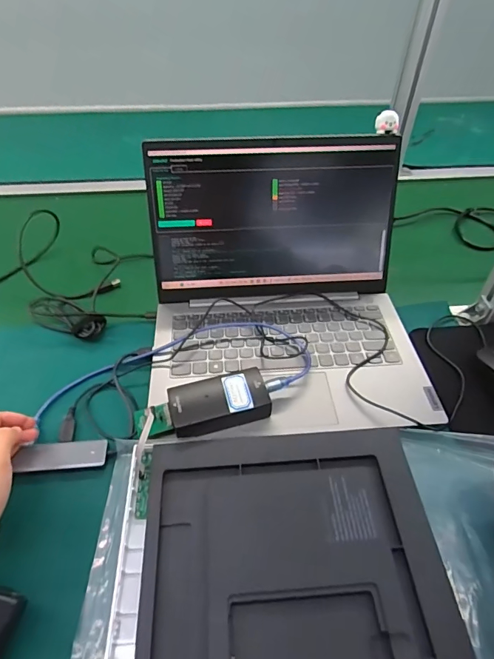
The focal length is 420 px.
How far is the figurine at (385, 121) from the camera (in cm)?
52.3
